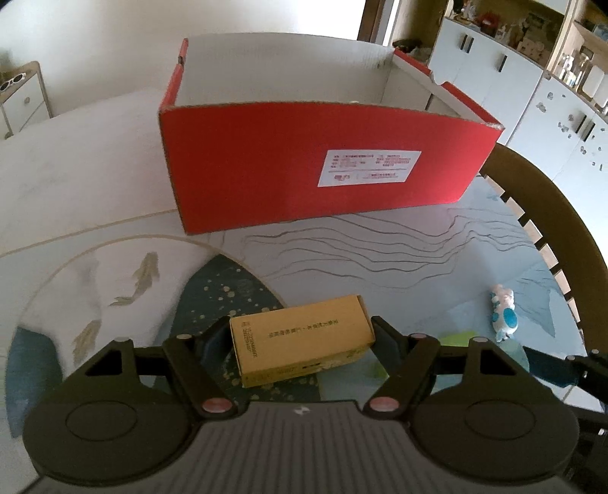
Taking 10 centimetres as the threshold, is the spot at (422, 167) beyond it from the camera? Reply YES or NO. YES
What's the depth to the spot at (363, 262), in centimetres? 21.9
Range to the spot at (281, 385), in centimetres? 15.7
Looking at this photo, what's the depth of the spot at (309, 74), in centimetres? 31.5
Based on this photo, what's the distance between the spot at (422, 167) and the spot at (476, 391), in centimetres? 19.8
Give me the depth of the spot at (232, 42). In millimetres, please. 254
